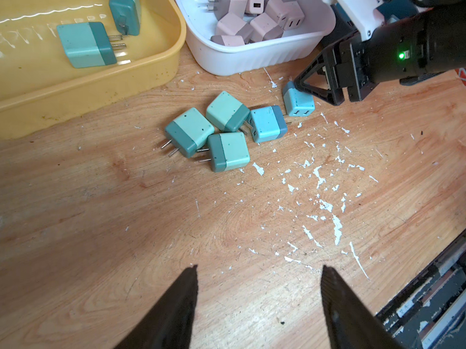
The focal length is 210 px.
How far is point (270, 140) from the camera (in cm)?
30.5
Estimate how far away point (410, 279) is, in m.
0.306
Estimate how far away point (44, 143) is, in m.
0.218
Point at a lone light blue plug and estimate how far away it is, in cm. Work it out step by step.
Location: (298, 101)
Opposite edges: (284, 101), (312, 96)
Apparent size = sqrt((312 - 284)^2 + (101 - 96)^2) = 28 px
Physical size: about 4.4 cm
Distance = focal length * physical size / apparent size = 210 * 4.4 / 28 = 33.0 cm
